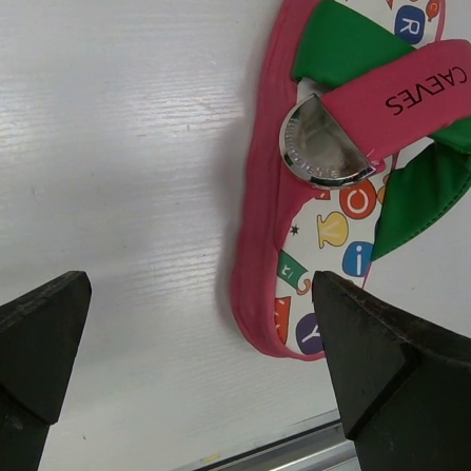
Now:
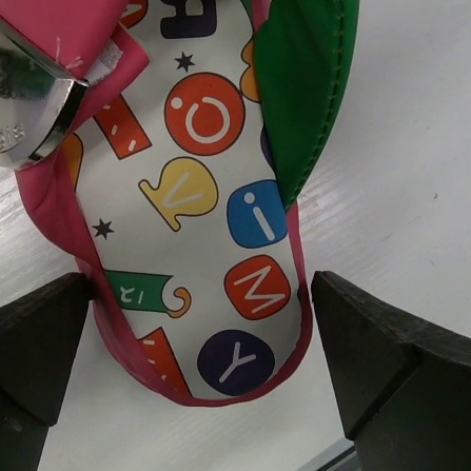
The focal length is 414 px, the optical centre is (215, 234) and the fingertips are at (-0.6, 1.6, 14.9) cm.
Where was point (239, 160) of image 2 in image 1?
[363, 227]
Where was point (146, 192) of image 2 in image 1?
[318, 221]
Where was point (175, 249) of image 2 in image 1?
[315, 257]
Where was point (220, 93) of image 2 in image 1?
[368, 191]
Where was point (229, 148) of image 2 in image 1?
[361, 219]
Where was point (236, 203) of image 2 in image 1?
[352, 248]
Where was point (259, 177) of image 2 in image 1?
[367, 240]
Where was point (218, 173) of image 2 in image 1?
[351, 229]
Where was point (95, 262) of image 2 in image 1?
[279, 243]
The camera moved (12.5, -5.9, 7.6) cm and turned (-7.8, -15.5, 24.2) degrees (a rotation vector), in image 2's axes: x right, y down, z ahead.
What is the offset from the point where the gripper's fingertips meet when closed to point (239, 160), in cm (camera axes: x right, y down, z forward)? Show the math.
In image 1: (363, 227)
Lens distortion: small
With the camera's turn undone = (363, 227) rotated by (7.8, 15.5, -24.2) degrees = (476, 69)
Shift in x = 476 − 239 = 237 px
Pixels from centre = 476 − 215 = 261 px
Depth = (focal length × move right − pixels from centre × move ahead) / shift = (414 × 12.5 − 261 × 7.6) / 237 = (5175 − 1983.6) / 237 = 3191.4 / 237 = 13.5 cm
Right of the camera = (x − centre x) × depth / focal length = (239 − 215) × 13.5 / 414 = 0.8 cm
Down from the camera = (y − centre y) × depth / focal length = (160 − 234) × 13.5 / 414 = -2.4 cm
From the fingertips = (right, down, depth) − fingertips = (0.8, -2.4, 13.5) − (-0.6, 1.6, 14.9) = (1.4, -4.0, -1.4) cm
Between the fingers? no
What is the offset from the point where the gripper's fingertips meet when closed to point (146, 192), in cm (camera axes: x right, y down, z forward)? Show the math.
In image 1: (318, 221)
Lens distortion: small
With the camera's turn undone = (318, 221) rotated by (7.8, 15.5, -24.2) degrees = (419, 88)
Shift in x = 419 − 146 = 273 px
Pixels from centre = 419 − 215 = 204 px
Depth = (focal length × move right − pixels from centre × move ahead) / shift = (414 × 12.5 − 204 × 7.6) / 273 = (5175 − 1550.4) / 273 = 3624.6 / 273 = 13.3 cm
Right of the camera = (x − centre x) × depth / focal length = (146 − 215) × 13.3 / 414 = -2.2 cm
Down from the camera = (y − centre y) × depth / focal length = (192 − 234) × 13.3 / 414 = -1.3 cm
From the fingertips = (right, down, depth) − fingertips = (-2.2, -1.3, 13.3) − (-0.6, 1.6, 14.9) = (-1.6, -2.9, -1.6) cm
Between the fingers? no
